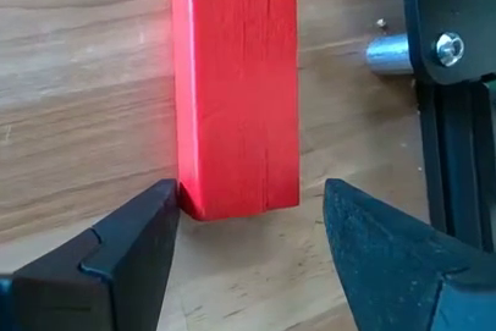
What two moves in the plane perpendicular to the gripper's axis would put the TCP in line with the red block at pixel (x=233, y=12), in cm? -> left: 0.6 / up: 4.7
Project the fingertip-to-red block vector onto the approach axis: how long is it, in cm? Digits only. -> 0.7
